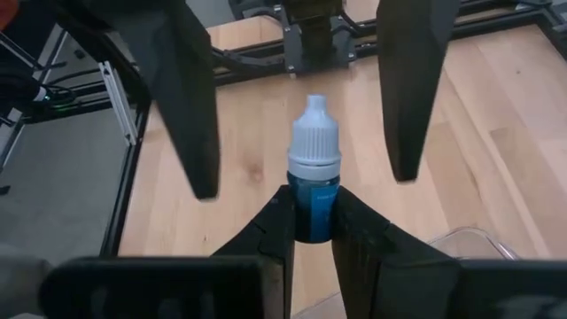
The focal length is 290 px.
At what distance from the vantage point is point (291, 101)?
0.502 m

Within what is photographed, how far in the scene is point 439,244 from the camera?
346 millimetres

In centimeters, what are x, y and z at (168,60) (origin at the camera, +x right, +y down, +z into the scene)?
(-3.4, -2.9, 8.5)

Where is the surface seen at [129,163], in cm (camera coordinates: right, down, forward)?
(-26.7, 1.1, 49.8)

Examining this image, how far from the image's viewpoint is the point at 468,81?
1.464ft

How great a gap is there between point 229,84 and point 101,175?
1.306m

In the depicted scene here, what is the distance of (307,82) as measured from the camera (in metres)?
0.516

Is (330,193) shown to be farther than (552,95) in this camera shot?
No

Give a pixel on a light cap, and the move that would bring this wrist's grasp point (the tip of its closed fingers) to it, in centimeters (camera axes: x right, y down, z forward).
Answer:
(315, 137), offset (0.0, -2.5, -1.7)

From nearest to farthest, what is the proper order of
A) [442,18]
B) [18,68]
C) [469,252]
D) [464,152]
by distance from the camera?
1. [442,18]
2. [469,252]
3. [464,152]
4. [18,68]

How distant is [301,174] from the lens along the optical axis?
0.308ft

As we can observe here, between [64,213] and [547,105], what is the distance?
1.901 metres

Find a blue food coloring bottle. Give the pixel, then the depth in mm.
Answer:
(315, 199), 93 mm

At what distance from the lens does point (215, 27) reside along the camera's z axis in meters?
0.650

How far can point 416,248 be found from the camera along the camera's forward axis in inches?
2.48

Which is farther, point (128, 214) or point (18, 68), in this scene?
point (18, 68)

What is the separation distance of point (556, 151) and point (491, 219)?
13.2 cm

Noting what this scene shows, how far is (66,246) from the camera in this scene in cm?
138.8

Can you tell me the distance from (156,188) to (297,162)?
436 mm
